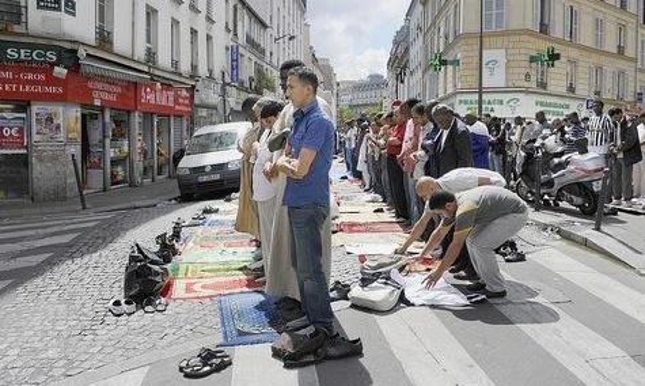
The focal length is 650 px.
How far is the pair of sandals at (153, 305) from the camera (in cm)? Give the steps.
Edges: (142, 305), (168, 303)
Physical size ≈ 23.7 cm
Size in pixels = √((168 − 142)² + (305 − 303)²) = 26 px
Depth = focal length × physical size ÷ size in pixels = 650 × 23.7 ÷ 26 = 592.5 cm
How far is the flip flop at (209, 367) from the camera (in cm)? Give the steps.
Edges: (183, 376), (232, 360)
Physical size ≈ 33.8 cm
Size in pixels = √((232 − 183)² + (376 − 360)²) = 52 px
Depth = focal length × physical size ÷ size in pixels = 650 × 33.8 ÷ 52 = 422.5 cm
